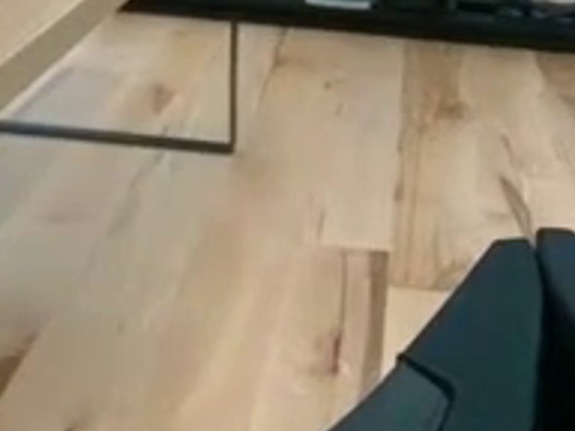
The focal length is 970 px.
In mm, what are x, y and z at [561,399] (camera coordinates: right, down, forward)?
(24, 16, 85)

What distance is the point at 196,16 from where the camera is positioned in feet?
2.50

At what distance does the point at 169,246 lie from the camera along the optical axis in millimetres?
460

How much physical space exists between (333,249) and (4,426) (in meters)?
0.17

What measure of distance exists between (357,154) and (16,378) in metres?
0.24

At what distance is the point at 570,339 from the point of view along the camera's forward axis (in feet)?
0.27

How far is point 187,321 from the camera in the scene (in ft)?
1.34

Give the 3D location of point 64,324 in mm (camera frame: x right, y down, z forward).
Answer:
(-85, 41, 406)

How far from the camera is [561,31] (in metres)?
0.73

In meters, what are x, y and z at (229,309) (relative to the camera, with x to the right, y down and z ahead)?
(-0.022, 0.038, 0.418)

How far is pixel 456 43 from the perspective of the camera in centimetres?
73.6

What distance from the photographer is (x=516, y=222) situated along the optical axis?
1.601 ft

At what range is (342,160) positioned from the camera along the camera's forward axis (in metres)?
0.55

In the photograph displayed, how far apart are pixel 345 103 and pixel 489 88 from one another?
10.8 cm

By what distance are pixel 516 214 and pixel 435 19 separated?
0.29 meters

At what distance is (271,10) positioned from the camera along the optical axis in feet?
2.47

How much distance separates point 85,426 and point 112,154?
21.3cm

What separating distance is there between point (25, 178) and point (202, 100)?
13.8 cm
